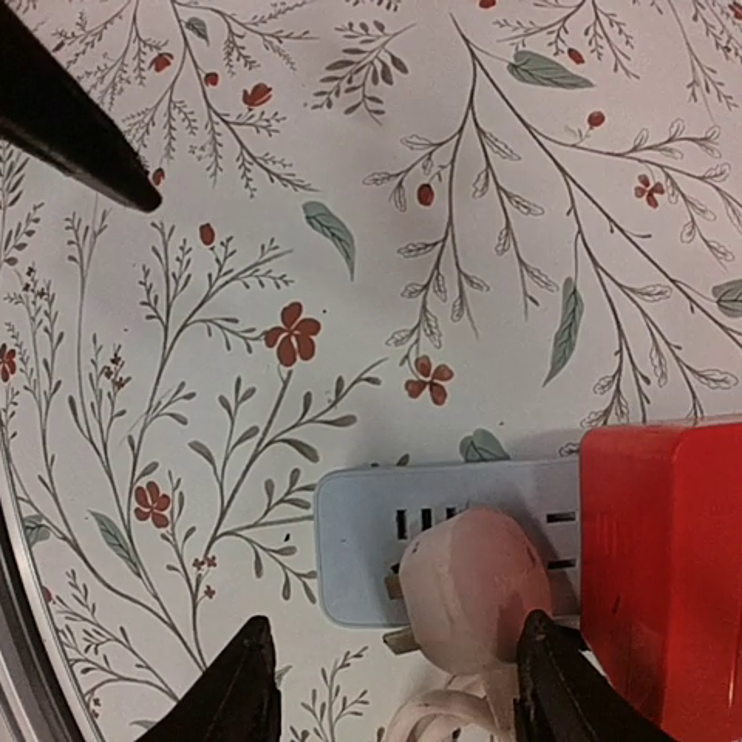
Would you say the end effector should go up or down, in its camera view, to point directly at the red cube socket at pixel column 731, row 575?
up
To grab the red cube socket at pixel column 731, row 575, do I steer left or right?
right
